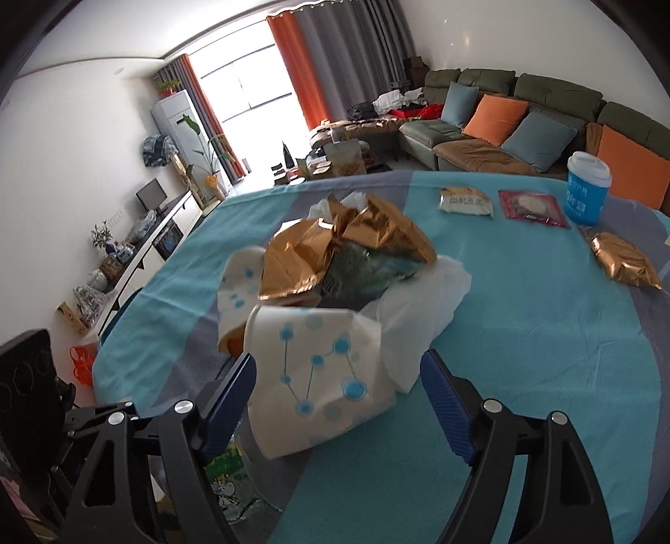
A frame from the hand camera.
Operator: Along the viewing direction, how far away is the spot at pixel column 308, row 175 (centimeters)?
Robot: Roughly 106.8 centimeters.
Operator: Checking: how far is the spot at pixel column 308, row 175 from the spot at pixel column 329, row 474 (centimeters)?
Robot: Roughly 114.1 centimeters.
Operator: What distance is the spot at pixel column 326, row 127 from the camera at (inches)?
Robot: Roughly 92.3 inches.
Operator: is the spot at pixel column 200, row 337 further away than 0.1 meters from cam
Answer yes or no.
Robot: Yes.
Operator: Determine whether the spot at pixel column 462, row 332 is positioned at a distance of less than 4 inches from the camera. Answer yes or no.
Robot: No.
